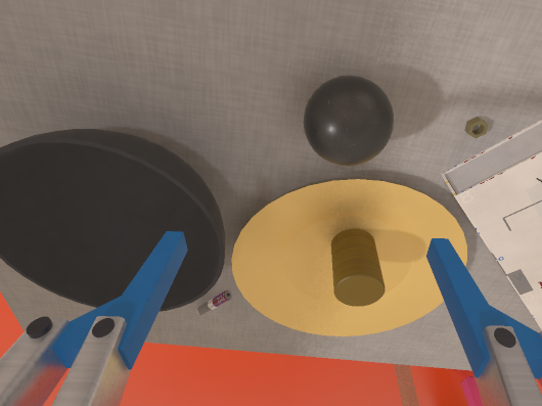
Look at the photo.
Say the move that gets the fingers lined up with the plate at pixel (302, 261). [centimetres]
Left: 1cm; down: 16cm.
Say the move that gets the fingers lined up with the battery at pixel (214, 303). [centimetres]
Left: 10cm; down: 22cm.
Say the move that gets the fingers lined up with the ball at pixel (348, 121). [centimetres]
Right: 2cm; up: 1cm.
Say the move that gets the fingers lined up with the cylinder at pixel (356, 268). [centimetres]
Right: 4cm; down: 12cm.
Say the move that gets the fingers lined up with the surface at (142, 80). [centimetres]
Left: 12cm; up: 2cm.
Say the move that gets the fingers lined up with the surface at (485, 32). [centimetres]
Right: 11cm; up: 5cm.
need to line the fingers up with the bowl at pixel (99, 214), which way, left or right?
Left.
